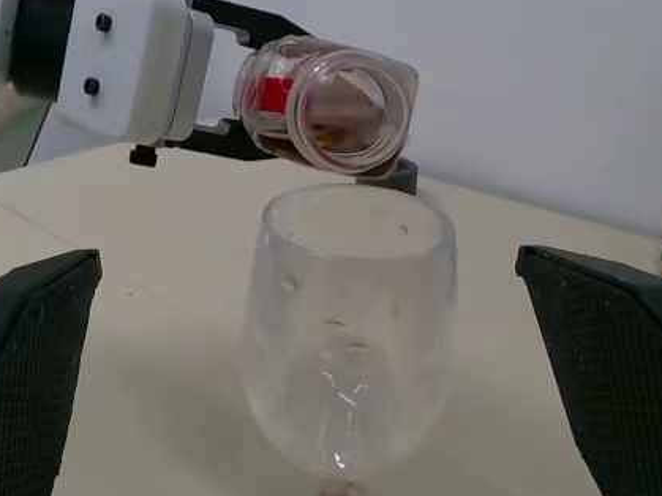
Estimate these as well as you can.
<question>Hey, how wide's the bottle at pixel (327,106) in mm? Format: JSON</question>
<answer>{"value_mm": 42}</answer>
